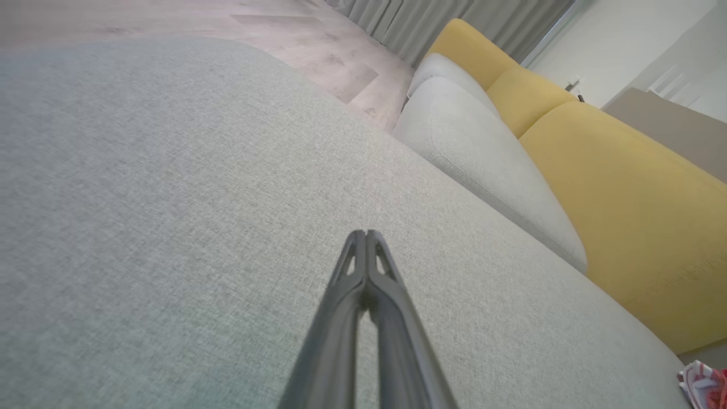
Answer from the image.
- Tell me which of point x=161, y=246 and point x=393, y=180 sits nearer to the lens. Reply in plain English.
- Point x=161, y=246 is closer to the camera.
- I'd like to know which is nearer the camera: point x=439, y=274 or point x=500, y=184. Reply in plain English.
- Point x=439, y=274 is closest.
- Find the distance between point x=343, y=67 and the camera. Reply in plain English.
- The camera is 1765 millimetres from point x=343, y=67.
- How much distance separates the camera from point x=658, y=87? Reply in plain English.
- It's roughly 1339 millimetres from the lens.
- what is distance between point x=500, y=184 and point x=343, y=67
Reply in plain English.
- I'd say 1499 millimetres.
- Estimate how far from the lens point x=237, y=104 is. Reply in plain English.
- The depth is 238 millimetres.
